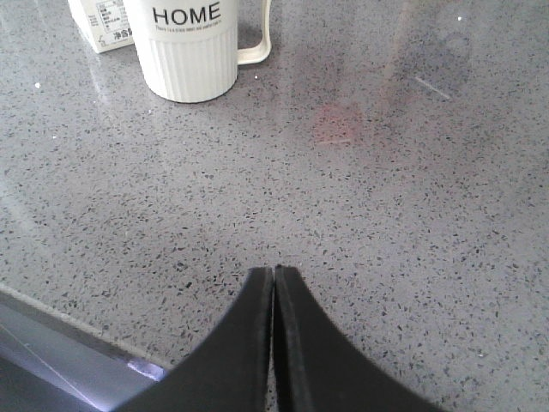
Point (339, 385) lies at roughly 2.5 inches from the camera.
Looking at point (272, 92) and point (244, 280), the one further back is point (272, 92).
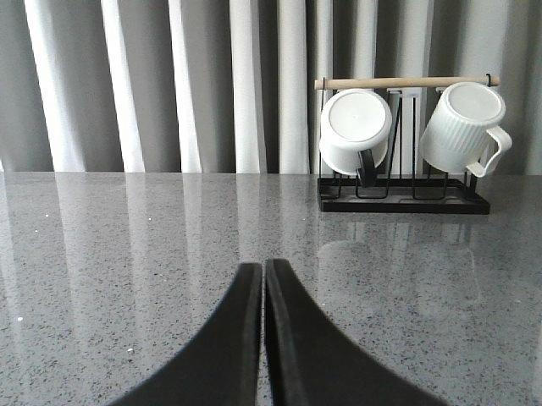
Point (90, 123) lies at roughly 32.1 inches from the camera.
Looking at point (207, 239) and point (301, 346), the one further back is point (207, 239).
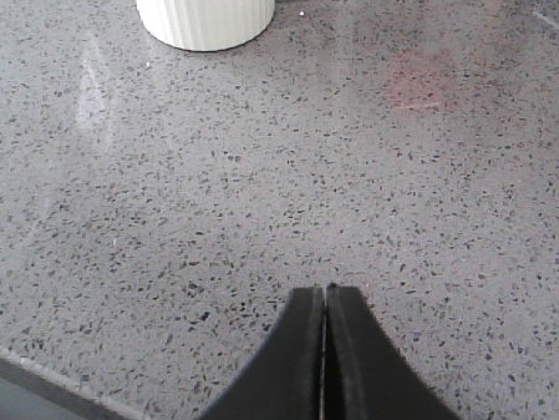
Point (342, 168) lies at roughly 11.1 inches from the camera.
Looking at point (295, 190) and point (102, 30), the one further back is point (102, 30).
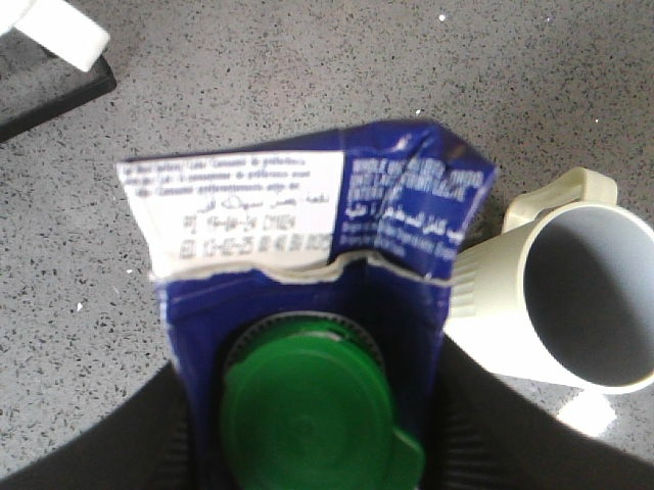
Point (552, 29) lies at roughly 14.8 inches from the camera.
Looking at point (373, 331) and point (67, 461), the one further back is point (373, 331).
